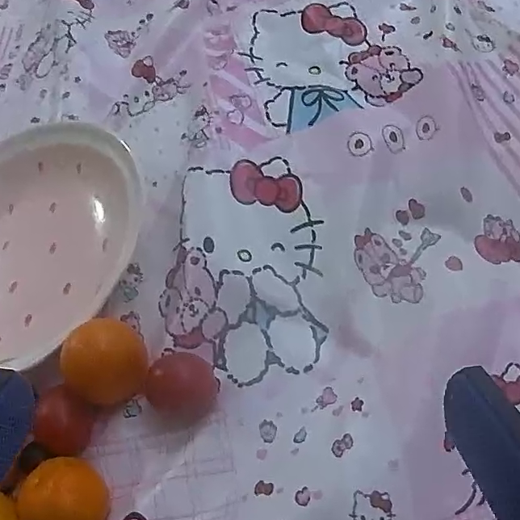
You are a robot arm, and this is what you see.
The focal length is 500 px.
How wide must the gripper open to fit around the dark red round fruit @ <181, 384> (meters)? It measures about 0.032 m.
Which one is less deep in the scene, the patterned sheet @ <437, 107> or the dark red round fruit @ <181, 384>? It's the dark red round fruit.
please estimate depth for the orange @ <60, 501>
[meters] It's 0.181 m away.
